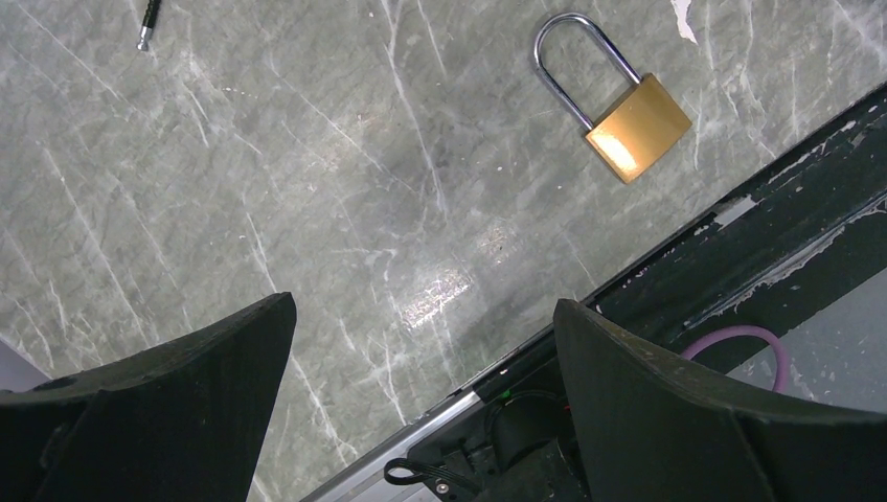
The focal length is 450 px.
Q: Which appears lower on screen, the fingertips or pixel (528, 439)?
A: In the image, pixel (528, 439) appears lower than the fingertips.
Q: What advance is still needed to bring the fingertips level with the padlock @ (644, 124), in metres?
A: 0.167 m or so.
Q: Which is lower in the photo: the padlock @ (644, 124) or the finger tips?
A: The finger tips are lower in the photo.
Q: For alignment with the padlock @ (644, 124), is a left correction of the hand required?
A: No
